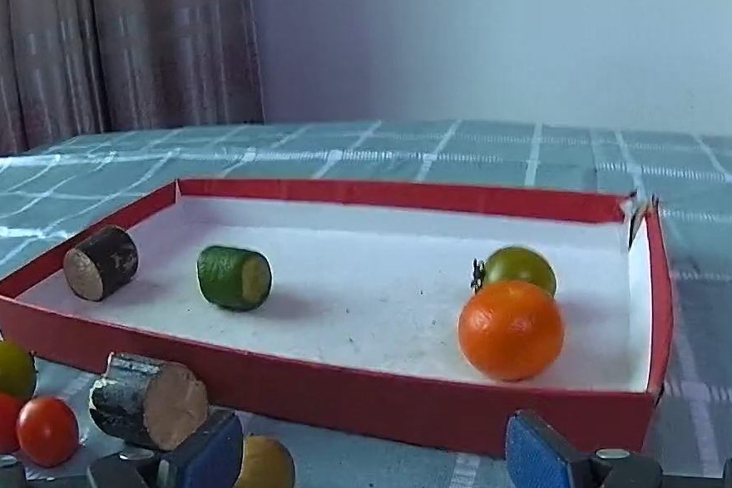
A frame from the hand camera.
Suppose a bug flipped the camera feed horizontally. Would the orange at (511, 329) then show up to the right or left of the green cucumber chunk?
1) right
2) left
2)
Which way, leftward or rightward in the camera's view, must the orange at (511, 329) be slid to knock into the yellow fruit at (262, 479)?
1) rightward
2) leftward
2)
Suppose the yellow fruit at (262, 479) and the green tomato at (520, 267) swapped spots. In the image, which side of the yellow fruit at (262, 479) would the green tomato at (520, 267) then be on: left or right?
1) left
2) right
1)
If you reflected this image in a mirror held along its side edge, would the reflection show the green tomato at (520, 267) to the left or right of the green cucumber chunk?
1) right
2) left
2)
